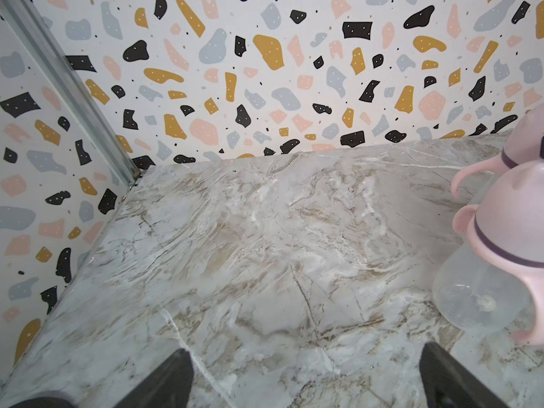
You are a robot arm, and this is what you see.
Please tell me how far I should go up or down in the tool frame to center on the bottle at (540, 215).
Up by 1.9 cm.
Give the straight-line distance between the pink handle at (495, 165) and the tool tip.
30.7 cm.
am i left of the bottle at (540, 215)
Reply YES or NO.
YES.
Is the bottle at (540, 215) still farther away than 10 cm along the line the tool tip is pointing? Reply YES or NO.
NO.
